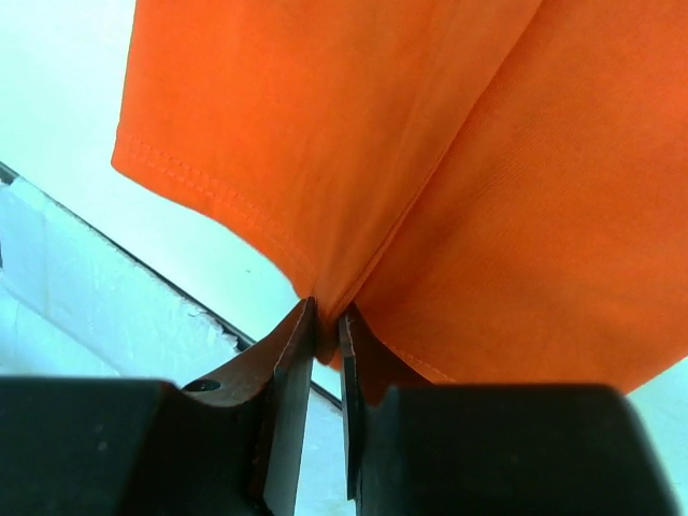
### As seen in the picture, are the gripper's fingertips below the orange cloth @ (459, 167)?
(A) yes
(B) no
A

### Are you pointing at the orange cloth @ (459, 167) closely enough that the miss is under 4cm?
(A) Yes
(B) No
B

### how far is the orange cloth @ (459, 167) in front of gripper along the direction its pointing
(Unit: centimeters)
1.6cm

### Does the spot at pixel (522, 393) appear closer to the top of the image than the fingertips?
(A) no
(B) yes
A

